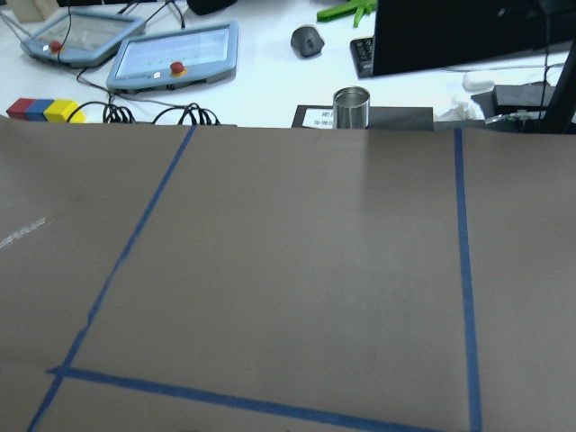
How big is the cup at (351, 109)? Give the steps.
Real span ~ 6.7 cm
Opposite edges: (351, 86), (351, 128)
Span in pixels = 128 - 86 = 42 px
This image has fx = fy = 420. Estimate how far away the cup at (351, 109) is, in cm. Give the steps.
Distance = focal length * real span / span in pixels = 420 * 6.7 / 42 = 67.0 cm
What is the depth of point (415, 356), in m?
0.397
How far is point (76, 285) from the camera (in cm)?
49.6
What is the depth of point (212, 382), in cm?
40.4
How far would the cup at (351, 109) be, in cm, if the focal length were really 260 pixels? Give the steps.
Distance = focal length * real span / span in pixels = 260 * 6.7 / 42 = 41.5 cm
